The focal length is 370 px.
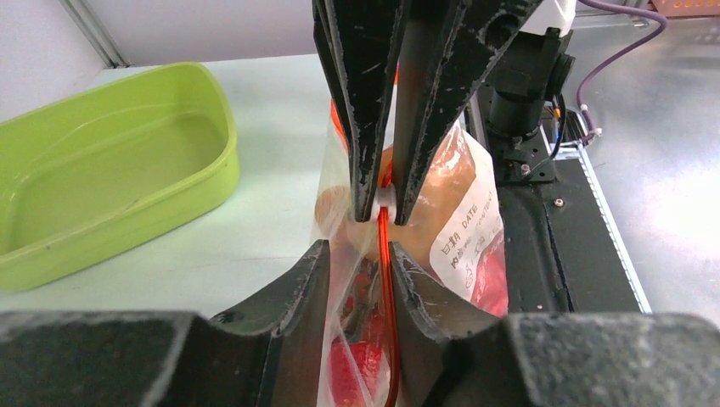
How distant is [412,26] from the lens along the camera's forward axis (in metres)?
0.100

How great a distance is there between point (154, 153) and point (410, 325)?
582 millimetres

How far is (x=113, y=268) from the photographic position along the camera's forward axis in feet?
1.419

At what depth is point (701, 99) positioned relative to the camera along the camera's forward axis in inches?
19.30

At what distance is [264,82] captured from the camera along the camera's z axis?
0.638 metres

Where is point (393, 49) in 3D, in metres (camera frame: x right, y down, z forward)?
(0.008, -0.038, 0.090)

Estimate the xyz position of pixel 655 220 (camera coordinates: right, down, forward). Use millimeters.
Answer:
(315, 17, 390)

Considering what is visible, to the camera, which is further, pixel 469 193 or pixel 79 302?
pixel 79 302

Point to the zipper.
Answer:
[386, 254]

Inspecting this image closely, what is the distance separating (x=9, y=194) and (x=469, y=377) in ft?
2.264

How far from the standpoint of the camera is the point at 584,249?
1.224ft

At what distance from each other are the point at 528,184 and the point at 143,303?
0.458 meters

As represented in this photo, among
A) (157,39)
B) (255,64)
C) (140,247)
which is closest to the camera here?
(140,247)

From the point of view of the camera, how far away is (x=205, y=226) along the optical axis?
45.6 cm

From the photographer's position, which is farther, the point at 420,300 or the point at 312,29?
the point at 312,29

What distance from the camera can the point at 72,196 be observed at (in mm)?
512

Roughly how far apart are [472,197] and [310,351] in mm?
117

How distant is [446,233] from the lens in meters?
0.169
